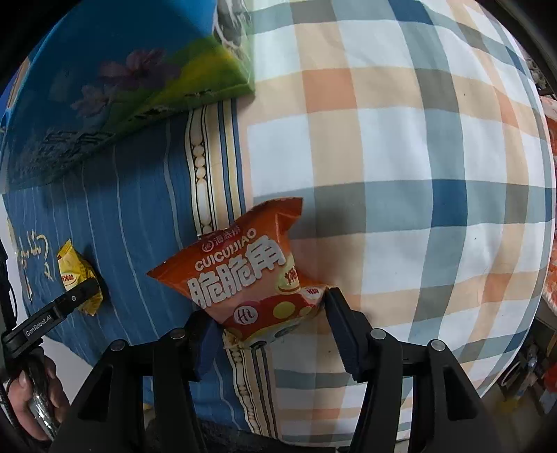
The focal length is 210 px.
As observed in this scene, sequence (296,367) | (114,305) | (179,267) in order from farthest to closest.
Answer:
1. (114,305)
2. (296,367)
3. (179,267)

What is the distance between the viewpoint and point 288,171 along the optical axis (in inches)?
4.38

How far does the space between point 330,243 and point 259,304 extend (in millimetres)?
53

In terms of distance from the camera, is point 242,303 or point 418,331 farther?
point 418,331

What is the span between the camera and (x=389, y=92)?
0.290ft

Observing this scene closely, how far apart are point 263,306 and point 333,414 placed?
0.583 ft

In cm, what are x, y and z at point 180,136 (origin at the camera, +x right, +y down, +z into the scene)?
(-6.3, -6.4, 11.5)

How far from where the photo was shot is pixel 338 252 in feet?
0.388

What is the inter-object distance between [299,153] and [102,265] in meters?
0.209

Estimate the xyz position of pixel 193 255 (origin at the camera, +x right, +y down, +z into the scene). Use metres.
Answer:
(-0.038, 0.009, 0.089)

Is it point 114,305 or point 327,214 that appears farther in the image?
point 114,305

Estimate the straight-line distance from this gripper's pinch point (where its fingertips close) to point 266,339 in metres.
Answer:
0.036

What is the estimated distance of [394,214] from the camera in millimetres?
107

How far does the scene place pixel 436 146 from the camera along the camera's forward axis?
0.091 metres

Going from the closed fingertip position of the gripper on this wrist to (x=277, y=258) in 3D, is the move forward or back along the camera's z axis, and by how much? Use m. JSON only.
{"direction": "back", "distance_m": 0.042}

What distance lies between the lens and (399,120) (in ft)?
0.303

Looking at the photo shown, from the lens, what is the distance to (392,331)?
126 millimetres

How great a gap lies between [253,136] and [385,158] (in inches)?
2.90

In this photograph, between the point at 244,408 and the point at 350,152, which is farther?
the point at 244,408

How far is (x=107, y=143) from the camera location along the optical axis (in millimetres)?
119

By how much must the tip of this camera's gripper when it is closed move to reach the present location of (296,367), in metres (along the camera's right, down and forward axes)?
(0.012, 0.066, 0.015)

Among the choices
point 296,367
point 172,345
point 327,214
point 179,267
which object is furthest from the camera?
point 296,367

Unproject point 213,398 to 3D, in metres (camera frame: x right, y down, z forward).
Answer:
(-0.070, 0.172, 0.171)

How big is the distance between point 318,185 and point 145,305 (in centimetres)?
17.3

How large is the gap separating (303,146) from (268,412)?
0.242 metres

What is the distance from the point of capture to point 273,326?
9.3cm

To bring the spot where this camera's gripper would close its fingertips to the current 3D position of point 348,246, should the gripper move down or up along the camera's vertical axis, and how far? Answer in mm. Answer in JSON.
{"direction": "up", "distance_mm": 31}
